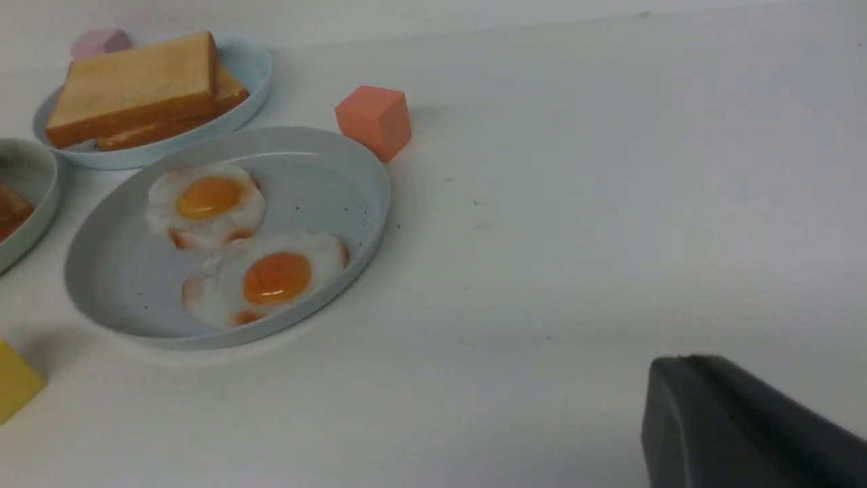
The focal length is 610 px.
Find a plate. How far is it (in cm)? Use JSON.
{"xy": [320, 175], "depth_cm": 41.8}
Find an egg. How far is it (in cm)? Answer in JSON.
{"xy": [206, 198], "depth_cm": 39.3}
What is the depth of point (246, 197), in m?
0.40
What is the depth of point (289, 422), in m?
0.28
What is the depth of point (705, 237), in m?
0.34
